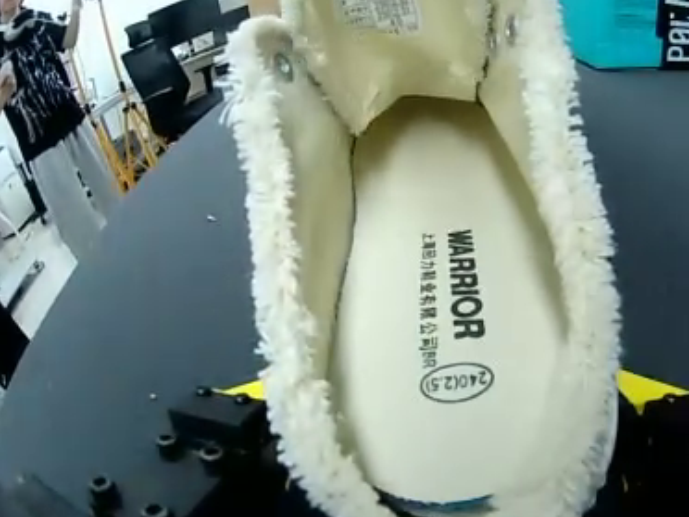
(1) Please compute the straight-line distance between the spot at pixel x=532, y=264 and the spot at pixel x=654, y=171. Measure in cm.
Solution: 13.4 centimeters
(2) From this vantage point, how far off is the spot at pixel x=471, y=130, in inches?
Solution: 5.9 inches
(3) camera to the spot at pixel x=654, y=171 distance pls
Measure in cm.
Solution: 16.0 centimeters
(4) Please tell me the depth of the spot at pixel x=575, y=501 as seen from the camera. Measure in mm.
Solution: 45 millimeters
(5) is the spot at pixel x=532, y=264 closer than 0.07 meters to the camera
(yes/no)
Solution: no
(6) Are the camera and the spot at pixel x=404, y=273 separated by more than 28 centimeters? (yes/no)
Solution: no
